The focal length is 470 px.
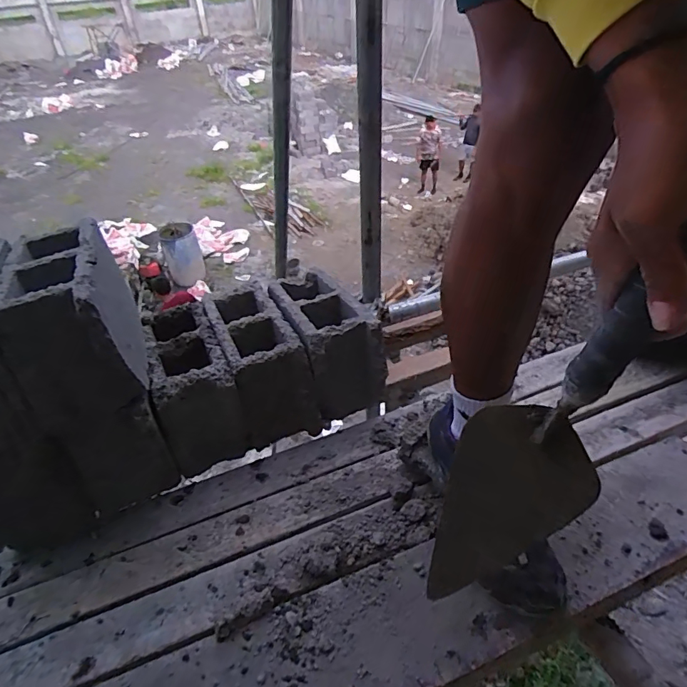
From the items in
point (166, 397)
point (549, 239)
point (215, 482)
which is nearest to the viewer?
point (549, 239)

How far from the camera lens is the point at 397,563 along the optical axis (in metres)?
0.62

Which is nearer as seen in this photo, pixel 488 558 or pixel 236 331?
pixel 488 558

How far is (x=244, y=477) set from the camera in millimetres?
767

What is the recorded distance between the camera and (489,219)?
0.39 metres

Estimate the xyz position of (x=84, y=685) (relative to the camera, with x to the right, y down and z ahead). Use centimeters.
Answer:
(-29.7, 39.1, 53.4)

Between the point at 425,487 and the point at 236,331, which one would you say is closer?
the point at 425,487

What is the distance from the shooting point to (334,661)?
53.6 cm

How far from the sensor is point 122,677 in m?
0.54

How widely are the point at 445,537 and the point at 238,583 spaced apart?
378mm

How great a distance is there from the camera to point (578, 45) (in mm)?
268

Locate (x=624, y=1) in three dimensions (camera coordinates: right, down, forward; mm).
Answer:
(146, -178, 243)

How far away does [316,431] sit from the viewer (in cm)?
82.0

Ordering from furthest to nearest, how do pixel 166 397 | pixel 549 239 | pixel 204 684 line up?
pixel 166 397 > pixel 204 684 > pixel 549 239

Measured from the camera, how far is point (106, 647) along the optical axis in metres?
0.57

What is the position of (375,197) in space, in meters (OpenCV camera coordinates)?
(0.068, -0.315, 1.006)

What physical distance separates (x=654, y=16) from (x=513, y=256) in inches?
7.22

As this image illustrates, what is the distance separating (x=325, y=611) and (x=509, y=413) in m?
0.38

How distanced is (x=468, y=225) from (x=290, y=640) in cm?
50.9

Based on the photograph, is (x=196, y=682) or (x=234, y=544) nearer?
(x=196, y=682)

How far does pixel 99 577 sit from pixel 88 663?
107 mm

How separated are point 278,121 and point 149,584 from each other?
1.07m

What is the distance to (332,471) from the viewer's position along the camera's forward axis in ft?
2.52
